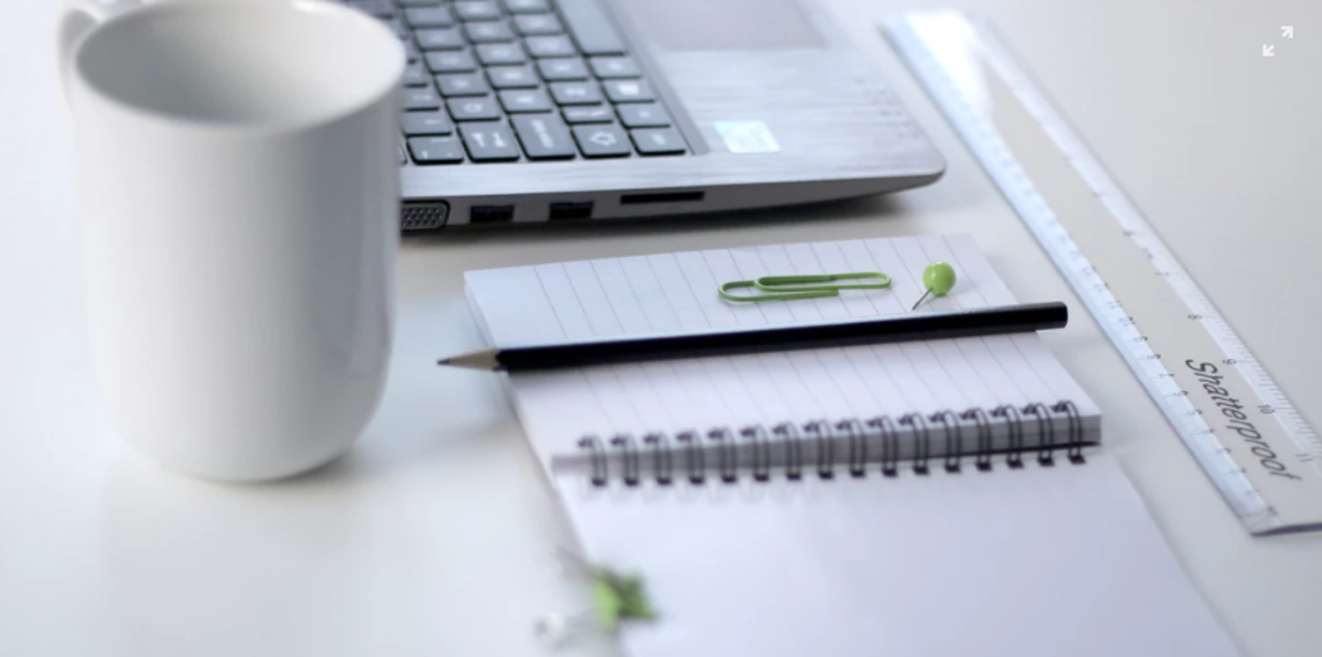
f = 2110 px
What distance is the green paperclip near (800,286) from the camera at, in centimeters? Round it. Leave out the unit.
52
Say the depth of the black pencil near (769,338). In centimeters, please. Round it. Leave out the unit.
49
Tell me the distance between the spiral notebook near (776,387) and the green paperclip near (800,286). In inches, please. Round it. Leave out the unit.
2
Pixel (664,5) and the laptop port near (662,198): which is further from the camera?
pixel (664,5)
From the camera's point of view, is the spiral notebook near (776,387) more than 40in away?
no
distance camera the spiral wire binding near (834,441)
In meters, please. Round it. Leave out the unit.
0.47
